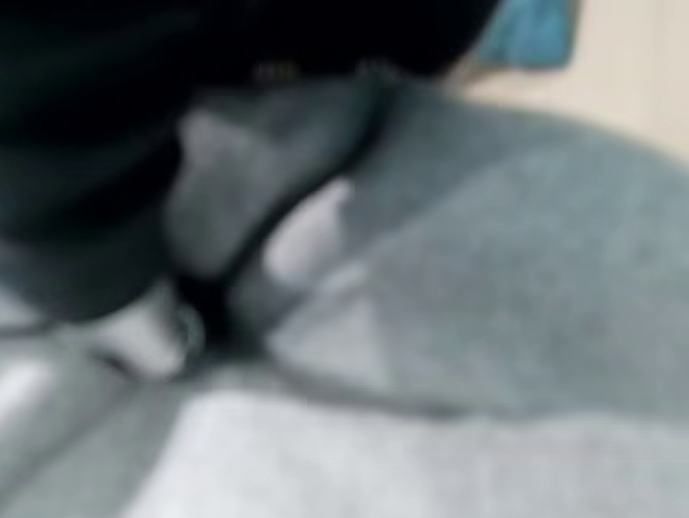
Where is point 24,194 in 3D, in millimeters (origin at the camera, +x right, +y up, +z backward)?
(-38, 8, -53)

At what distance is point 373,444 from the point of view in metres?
0.066

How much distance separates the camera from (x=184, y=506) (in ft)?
0.209

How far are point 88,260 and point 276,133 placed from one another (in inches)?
1.37

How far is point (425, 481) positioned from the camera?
62 millimetres

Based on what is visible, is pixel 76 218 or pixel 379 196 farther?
pixel 379 196

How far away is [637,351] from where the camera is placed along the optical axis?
6.8 cm

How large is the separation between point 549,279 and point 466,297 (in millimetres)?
12

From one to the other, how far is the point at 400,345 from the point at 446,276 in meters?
0.013

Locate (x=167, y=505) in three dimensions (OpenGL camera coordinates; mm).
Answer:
(-26, -36, -64)

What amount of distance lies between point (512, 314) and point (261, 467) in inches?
1.66

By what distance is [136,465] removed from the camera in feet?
0.227

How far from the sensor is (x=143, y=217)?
2.57 inches

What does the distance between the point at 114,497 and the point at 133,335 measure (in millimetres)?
25

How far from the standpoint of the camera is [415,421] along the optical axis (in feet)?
0.222

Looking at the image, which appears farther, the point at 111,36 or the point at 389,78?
the point at 389,78

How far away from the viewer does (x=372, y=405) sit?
0.069m

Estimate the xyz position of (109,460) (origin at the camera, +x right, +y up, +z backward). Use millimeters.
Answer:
(-38, -32, -70)

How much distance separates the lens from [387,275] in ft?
0.251

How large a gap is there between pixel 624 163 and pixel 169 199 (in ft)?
0.231

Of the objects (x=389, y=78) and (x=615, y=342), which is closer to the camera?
(x=615, y=342)
